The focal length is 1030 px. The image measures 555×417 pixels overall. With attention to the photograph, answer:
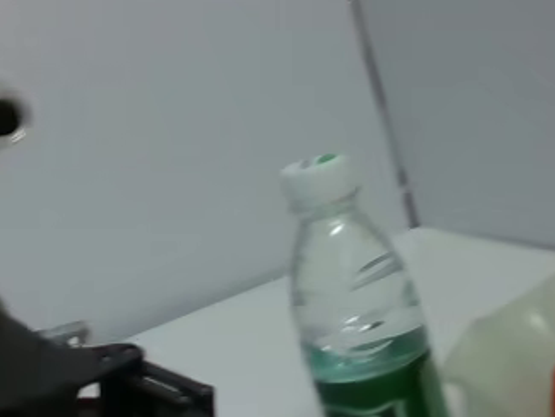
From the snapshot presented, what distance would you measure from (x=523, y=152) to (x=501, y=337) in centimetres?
29.0

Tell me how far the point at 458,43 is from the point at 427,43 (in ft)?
0.141

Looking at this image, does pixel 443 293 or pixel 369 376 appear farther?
pixel 443 293

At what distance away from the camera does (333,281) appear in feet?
1.498

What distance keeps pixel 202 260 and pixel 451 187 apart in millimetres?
232

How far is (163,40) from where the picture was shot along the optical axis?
89.7 cm

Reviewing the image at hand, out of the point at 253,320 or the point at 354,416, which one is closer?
the point at 354,416

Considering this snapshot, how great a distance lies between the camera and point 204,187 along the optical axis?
926mm

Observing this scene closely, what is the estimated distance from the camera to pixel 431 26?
0.855 meters

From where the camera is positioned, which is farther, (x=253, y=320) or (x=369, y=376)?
(x=253, y=320)

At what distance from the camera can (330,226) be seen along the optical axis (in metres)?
0.456

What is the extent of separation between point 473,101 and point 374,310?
421mm

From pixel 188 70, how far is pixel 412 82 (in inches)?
7.73

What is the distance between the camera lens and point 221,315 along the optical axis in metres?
0.886

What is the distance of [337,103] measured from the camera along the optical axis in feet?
3.136

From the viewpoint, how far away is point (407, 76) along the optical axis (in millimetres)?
916

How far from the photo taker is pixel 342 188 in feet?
1.473

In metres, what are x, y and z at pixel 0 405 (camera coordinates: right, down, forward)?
(-0.095, 0.068, 0.352)

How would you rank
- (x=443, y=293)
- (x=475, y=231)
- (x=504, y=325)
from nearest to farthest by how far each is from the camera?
(x=504, y=325) → (x=443, y=293) → (x=475, y=231)

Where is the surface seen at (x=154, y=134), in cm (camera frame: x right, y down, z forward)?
(-10.8, -6.5, 90.6)

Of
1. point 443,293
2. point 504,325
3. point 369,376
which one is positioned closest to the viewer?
point 369,376

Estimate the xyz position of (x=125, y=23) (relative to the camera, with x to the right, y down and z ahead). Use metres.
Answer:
(-0.130, -0.158, 0.885)

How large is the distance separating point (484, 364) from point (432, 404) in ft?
0.201
